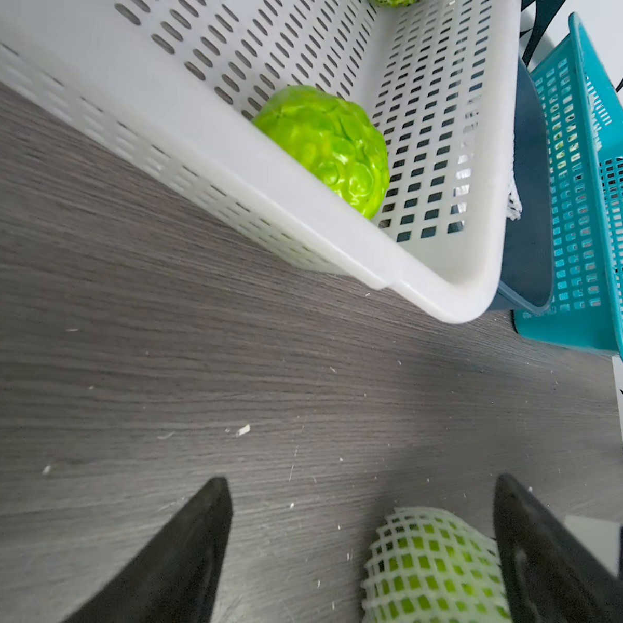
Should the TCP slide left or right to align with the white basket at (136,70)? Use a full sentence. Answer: From the hand's current position, the white basket at (136,70) is to the left.
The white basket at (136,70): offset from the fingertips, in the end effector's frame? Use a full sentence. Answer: Using the gripper's own axes, the move from the fingertips to the white basket at (136,70) is 4.1 cm left, 9.5 cm up and 1.4 cm forward.
